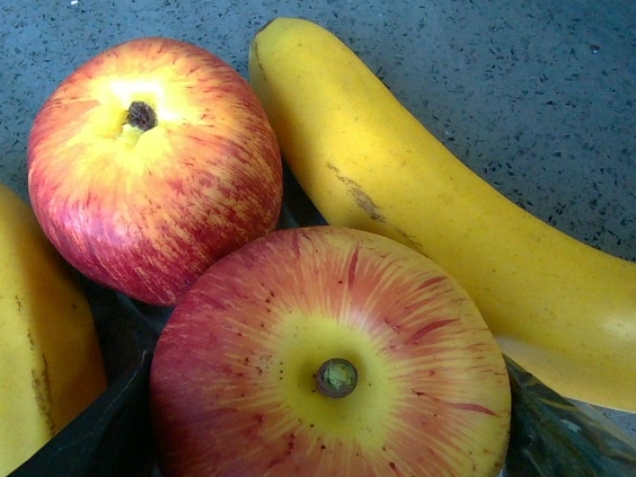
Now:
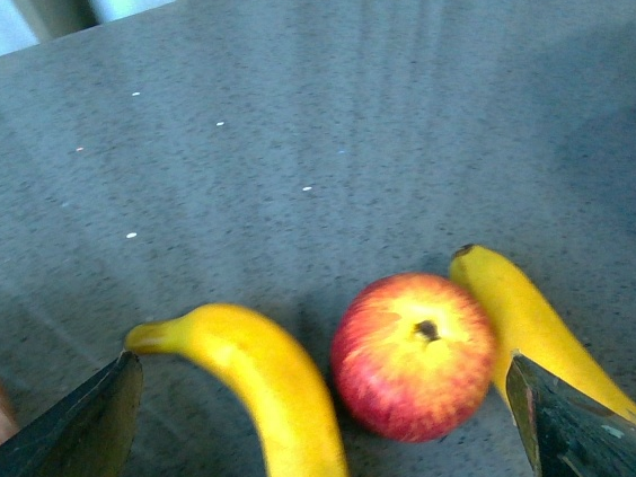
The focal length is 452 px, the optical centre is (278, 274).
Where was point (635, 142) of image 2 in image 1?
out of view
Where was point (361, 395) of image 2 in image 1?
[56, 237]
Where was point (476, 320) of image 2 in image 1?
[213, 87]
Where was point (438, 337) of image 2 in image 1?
[155, 124]
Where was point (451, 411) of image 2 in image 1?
[181, 235]
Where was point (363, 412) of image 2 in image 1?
[79, 265]
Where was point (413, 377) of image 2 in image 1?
[108, 190]
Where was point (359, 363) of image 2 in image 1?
[35, 187]
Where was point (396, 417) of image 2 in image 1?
[106, 261]
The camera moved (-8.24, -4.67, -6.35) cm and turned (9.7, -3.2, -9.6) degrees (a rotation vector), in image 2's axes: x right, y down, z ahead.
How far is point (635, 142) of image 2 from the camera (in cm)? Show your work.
In image 1: out of view, so can't triangulate
Depth: about 30.7 cm
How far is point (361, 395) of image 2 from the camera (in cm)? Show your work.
In image 1: (56, 237)
Lens distortion: small
With the camera's turn undone = (56, 237) rotated by (-9.7, 3.2, 9.6) degrees = (90, 280)
Disparity in x = 90 - 361 = -271 px
Pixels from centre = 90 - 278 = -188 px
Depth = (focal length * move right - pixels from centre * move ahead) / disparity = (452 * (-8.24) - (-188) * (-6.35)) / (-271) = (-3724.48 - 1193.8) / (-271) = -4918.28 / (-271) = 18.1 cm
